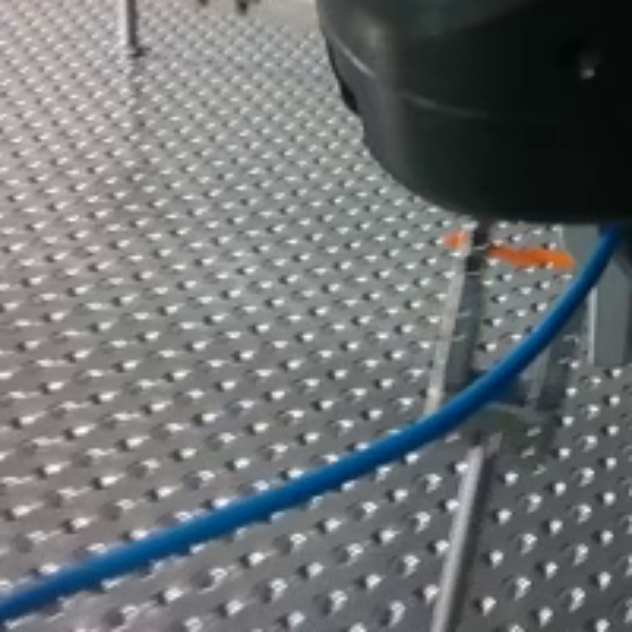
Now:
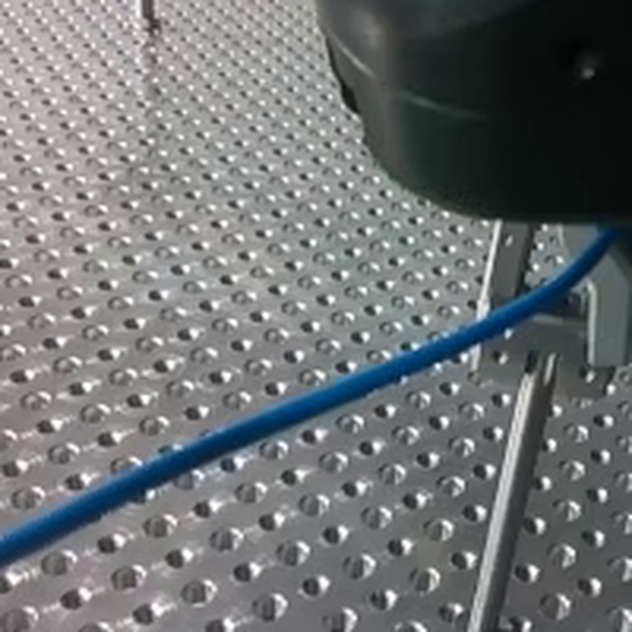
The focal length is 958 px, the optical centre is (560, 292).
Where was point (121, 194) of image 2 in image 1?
[109, 233]
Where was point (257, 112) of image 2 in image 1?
[239, 143]
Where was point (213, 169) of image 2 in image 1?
[198, 204]
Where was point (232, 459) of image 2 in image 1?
[214, 500]
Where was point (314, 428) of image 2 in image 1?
[290, 467]
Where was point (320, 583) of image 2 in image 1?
[295, 618]
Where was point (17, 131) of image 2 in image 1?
[8, 169]
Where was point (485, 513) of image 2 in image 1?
[445, 548]
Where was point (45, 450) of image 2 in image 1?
[44, 495]
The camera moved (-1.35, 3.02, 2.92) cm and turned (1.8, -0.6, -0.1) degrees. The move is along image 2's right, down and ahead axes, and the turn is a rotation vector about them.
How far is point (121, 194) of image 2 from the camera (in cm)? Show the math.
Match in image 1: (109, 233)
Lens distortion: small
Without the rotation = (109, 233) rotated by (-1.8, 0.6, 0.1) degrees = (122, 263)
Disparity in y = 263 - 194 = 69 px
Pixels from centre = 263 - 292 = -29 px
Depth = (focal length * move down - pixels from centre * move ahead) / disparity = (958 * 3.02 - (-29) * 2.92) / 69 = (2893.16 - (-84.68)) / 69 = 2977.84 / 69 = 43.2 cm
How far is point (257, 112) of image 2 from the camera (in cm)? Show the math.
Match in image 1: (239, 143)
Lens distortion: small
Without the rotation = (239, 143) rotated by (-1.8, 0.6, 0.1) degrees = (252, 174)
Disparity in y = 174 - 112 = 62 px
Pixels from centre = 174 - 292 = -118 px
Depth = (focal length * move down - pixels from centre * move ahead) / disparity = (958 * 3.02 - (-118) * 2.92) / 62 = (2893.16 - (-344.56)) / 62 = 3237.72 / 62 = 52.2 cm
